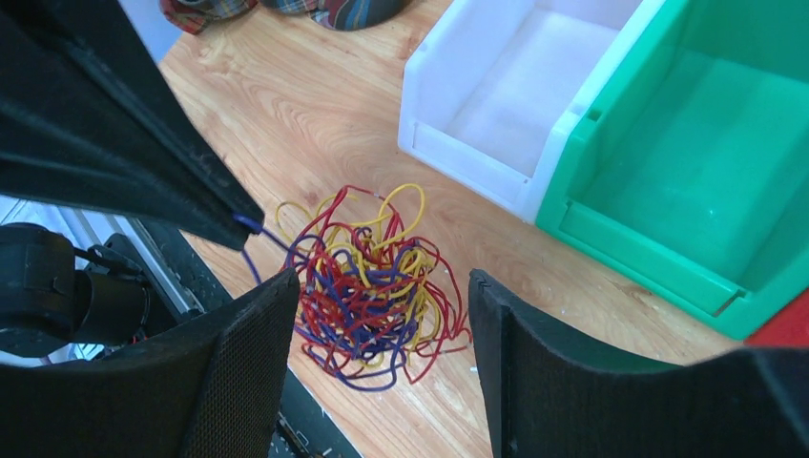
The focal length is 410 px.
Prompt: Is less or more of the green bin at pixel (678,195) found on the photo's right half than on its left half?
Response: more

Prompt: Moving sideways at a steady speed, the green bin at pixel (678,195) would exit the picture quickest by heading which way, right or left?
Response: right

